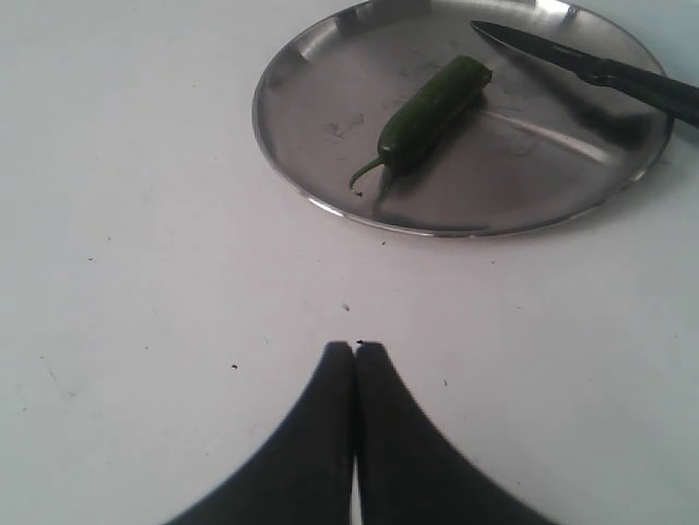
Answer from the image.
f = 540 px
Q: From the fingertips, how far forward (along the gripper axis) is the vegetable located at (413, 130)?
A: The vegetable located at (413, 130): 22.0cm.
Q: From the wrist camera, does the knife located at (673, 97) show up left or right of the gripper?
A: Hmm, right.
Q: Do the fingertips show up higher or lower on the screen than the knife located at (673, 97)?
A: In the shot, the fingertips appear lower than the knife located at (673, 97).
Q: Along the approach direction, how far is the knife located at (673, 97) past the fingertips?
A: It's 20.9cm.
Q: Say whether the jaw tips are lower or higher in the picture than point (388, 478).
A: In the picture, the jaw tips appear higher than point (388, 478).
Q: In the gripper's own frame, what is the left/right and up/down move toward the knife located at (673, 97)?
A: Move the gripper 17.9cm right and 3.9cm up.
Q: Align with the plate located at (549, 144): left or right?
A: For the plate located at (549, 144), it's right.
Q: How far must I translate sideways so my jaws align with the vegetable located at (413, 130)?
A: 3.7cm right, more or less.
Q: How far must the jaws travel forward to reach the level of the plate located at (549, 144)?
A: Approximately 22.8cm.
